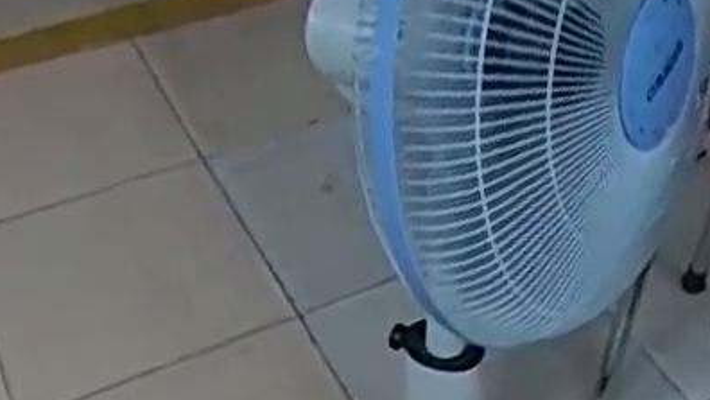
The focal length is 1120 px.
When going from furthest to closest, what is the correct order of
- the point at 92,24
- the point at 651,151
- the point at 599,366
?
the point at 92,24, the point at 599,366, the point at 651,151

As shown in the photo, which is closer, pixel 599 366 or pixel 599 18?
pixel 599 18

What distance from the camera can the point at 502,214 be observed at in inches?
27.66

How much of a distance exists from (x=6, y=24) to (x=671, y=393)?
1.81 metres

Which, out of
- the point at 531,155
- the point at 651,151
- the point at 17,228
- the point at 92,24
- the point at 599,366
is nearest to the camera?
the point at 531,155

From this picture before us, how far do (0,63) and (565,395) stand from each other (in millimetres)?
1295

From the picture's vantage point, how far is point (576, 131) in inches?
27.57

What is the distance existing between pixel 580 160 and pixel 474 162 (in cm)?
8.0

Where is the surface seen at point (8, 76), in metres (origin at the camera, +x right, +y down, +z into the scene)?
(-0.665, -0.237, 2.221)

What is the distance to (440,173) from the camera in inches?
26.81

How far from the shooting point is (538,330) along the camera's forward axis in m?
0.83

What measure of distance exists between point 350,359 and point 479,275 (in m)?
0.95

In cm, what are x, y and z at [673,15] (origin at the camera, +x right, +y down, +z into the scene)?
(21.8, -12.7, 75.7)

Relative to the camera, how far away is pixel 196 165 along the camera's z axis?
1891mm

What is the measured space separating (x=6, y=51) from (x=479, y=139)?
65.76 inches

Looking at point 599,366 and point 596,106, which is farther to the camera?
point 599,366

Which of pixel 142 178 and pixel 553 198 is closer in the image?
pixel 553 198

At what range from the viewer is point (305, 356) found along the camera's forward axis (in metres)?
1.50

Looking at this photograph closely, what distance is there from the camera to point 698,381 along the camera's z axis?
1467 millimetres

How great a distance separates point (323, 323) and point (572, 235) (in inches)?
37.77

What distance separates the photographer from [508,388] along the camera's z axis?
143.1cm

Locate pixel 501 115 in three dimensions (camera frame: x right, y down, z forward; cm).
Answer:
(8.7, -5.0, 66.4)

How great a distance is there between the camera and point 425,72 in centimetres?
65.7
